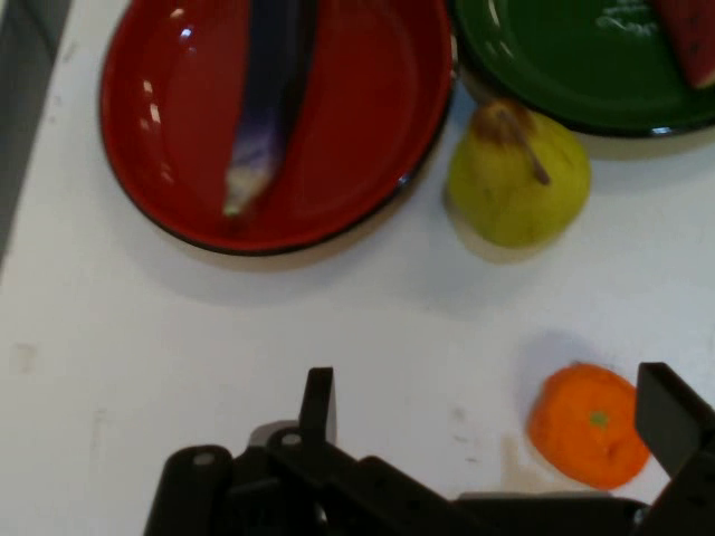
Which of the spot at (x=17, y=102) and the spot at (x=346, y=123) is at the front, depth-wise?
The nearer one is the spot at (x=346, y=123).

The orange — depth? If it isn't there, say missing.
Roughly 33.9 centimeters.

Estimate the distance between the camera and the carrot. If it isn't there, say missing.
missing

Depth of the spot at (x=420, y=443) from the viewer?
Its depth is about 39.6 centimeters.

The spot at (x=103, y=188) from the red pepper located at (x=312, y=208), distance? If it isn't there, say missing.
missing

